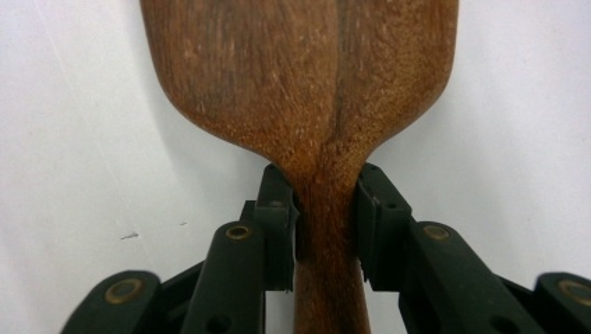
Which is further off, the spot at pixel (272, 109) or the spot at pixel (423, 194)? Format: JSON Answer: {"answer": "spot at pixel (423, 194)"}
Which is further off, the spot at pixel (176, 45) or the spot at pixel (57, 315)? Format: JSON Answer: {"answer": "spot at pixel (57, 315)"}
What's the distance to the spot at pixel (499, 235) from the camera position in millimeters? No need to be exact. Format: JSON Answer: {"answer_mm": 118}
I need the actual distance from the spot at pixel (272, 109) to the spot at pixel (57, 315), not the on-screen one. (Unit: millimeters) No need to be exact. Format: JSON Answer: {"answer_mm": 105}
What depth would a depth sensor at the camera report for the spot at pixel (126, 145) in millimeters? No need to be exact. Format: JSON Answer: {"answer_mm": 105}
